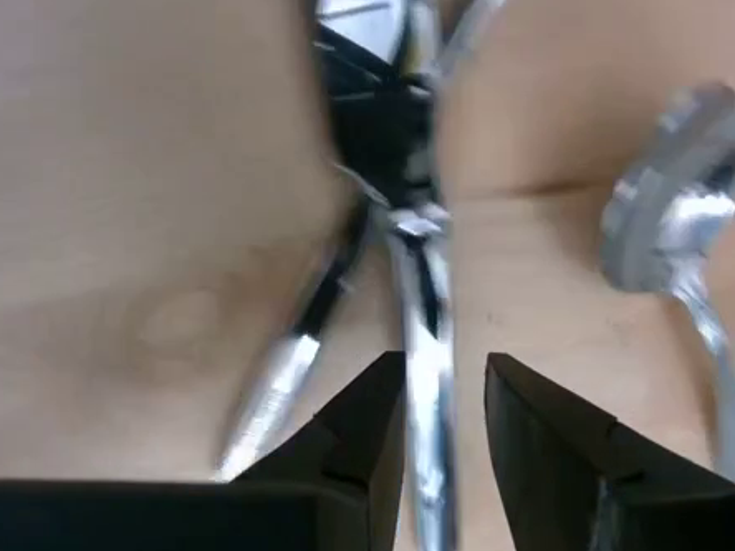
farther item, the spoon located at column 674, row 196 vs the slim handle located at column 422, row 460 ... slim handle
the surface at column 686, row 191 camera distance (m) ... 0.097
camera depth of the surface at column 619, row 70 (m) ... 0.105
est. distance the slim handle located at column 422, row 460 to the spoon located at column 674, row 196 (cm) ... 7.8
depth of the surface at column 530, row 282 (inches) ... 4.8
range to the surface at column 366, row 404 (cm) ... 7.8
